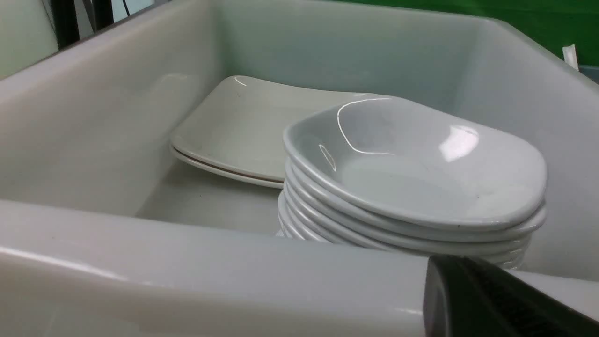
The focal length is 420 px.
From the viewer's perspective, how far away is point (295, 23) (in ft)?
1.842

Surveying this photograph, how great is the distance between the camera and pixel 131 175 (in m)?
0.370

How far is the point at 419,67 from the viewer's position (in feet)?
1.867

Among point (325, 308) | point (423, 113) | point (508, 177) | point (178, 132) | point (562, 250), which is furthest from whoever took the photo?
point (178, 132)

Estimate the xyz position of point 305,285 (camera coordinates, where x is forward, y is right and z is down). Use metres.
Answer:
(0.131, 0.001, 0.035)

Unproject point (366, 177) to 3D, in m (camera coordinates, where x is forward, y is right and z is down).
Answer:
(0.238, 0.037, 0.002)

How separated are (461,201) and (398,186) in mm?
32

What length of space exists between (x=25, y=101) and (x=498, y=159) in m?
0.265

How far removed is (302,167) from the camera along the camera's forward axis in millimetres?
200

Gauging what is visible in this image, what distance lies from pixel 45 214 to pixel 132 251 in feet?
0.132

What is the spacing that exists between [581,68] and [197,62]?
0.532m

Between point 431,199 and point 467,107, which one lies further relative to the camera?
point 467,107

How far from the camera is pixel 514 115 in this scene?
0.428m

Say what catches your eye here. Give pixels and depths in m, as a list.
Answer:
- white tub (187,271): 0.134 m

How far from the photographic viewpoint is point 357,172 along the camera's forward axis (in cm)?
24.2

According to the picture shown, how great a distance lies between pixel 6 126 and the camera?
23.3cm

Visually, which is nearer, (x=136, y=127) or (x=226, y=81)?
(x=136, y=127)

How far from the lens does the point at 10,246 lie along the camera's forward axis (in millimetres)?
139
